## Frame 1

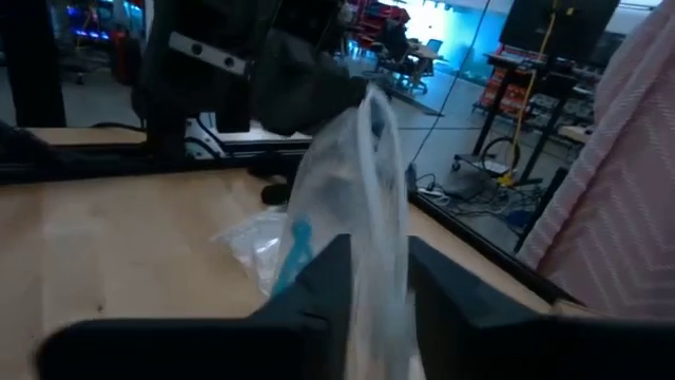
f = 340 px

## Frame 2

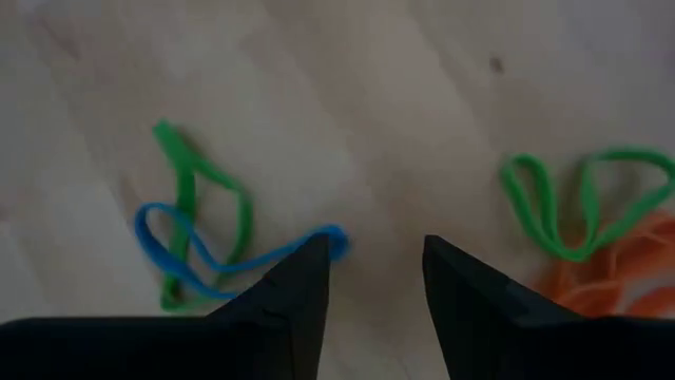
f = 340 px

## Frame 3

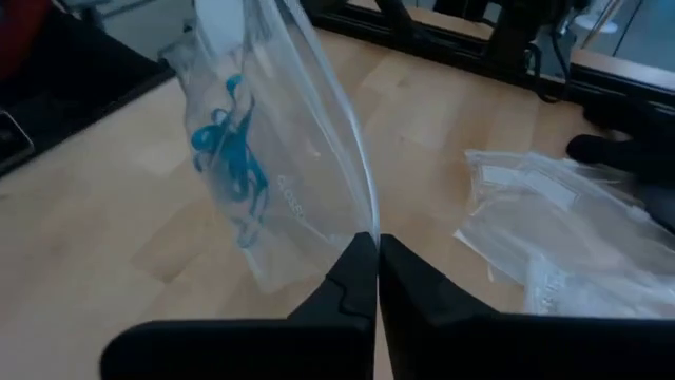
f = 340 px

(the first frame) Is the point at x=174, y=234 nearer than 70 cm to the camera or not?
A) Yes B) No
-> A)
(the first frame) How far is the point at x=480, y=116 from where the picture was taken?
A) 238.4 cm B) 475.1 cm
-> B)
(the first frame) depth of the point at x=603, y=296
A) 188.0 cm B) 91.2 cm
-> B)
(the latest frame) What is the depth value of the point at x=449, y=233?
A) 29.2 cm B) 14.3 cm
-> A)
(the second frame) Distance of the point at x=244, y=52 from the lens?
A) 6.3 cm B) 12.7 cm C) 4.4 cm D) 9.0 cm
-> B)
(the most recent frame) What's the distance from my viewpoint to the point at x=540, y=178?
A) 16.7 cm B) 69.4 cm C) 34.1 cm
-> C)
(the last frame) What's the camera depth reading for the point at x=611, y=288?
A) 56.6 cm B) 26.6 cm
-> B)
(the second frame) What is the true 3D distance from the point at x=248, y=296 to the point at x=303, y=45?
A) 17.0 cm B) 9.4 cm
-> B)
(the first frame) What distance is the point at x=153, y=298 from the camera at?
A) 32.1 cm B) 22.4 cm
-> A)
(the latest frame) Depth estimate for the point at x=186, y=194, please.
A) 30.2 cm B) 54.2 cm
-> A)
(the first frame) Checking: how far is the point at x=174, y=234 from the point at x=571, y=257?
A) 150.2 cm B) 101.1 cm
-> B)
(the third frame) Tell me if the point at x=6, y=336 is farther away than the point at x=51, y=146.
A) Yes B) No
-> B)
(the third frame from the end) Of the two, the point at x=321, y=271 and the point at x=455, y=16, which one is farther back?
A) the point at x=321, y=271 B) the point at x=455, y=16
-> B)
